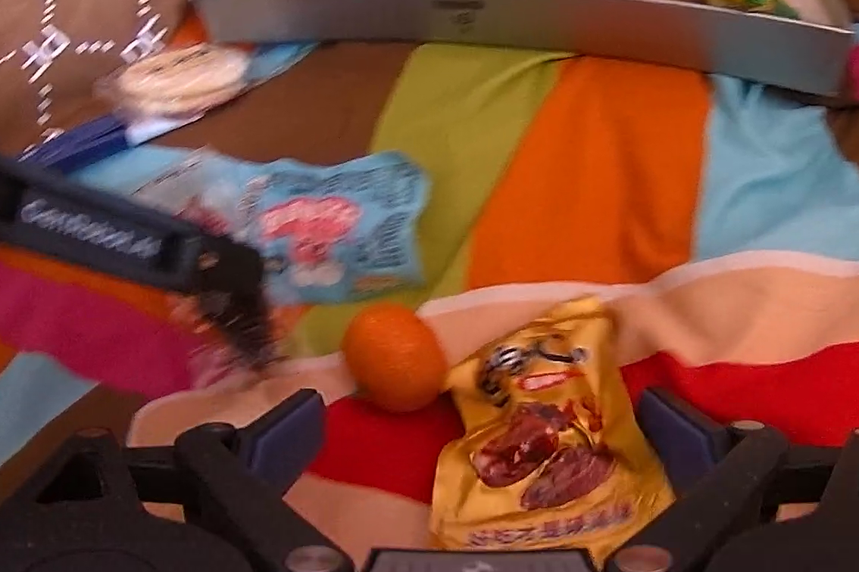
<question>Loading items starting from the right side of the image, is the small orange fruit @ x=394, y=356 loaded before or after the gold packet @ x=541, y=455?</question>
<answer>after</answer>
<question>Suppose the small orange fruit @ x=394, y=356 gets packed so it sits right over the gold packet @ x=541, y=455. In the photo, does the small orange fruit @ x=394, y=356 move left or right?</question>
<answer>right</answer>
